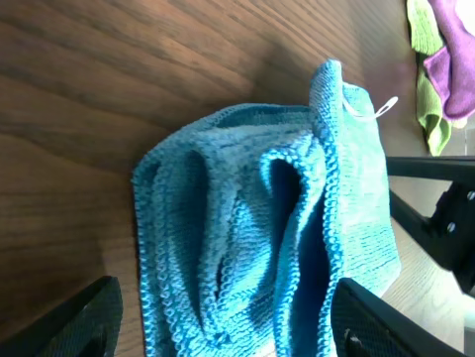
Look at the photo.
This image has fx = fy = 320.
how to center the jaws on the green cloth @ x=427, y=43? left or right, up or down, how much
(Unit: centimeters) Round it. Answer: right by 25 cm / up by 5 cm
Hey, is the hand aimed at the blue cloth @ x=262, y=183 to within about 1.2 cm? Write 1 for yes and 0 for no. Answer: 0
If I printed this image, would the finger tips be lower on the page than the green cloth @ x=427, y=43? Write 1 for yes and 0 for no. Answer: 1
